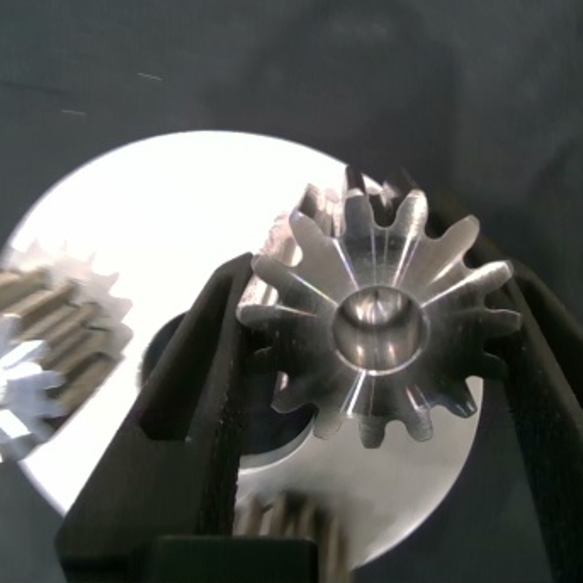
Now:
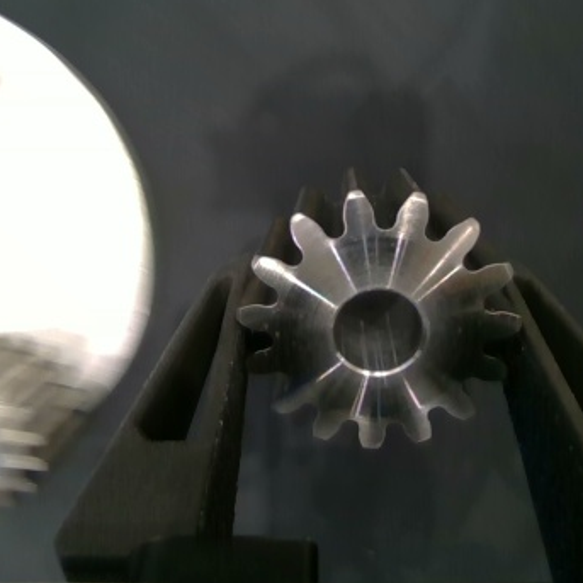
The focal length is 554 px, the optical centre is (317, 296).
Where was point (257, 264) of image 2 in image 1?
moved
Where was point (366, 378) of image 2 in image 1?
moved
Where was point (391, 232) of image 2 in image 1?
moved
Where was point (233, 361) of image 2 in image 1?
on the gripper
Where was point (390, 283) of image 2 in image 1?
moved
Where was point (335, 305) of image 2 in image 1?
moved
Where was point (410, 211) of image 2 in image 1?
moved
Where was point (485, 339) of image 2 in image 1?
on the gripper
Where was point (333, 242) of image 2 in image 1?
moved
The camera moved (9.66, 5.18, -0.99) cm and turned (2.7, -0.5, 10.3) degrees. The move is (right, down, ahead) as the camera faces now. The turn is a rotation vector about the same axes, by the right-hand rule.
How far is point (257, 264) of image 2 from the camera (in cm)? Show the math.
Match in image 1: it moved, so can't triangulate
Depth by eye ≈ 9.6 cm
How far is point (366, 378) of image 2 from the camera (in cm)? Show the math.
Match in image 1: it moved, so can't triangulate
Depth by eye ≈ 9.6 cm
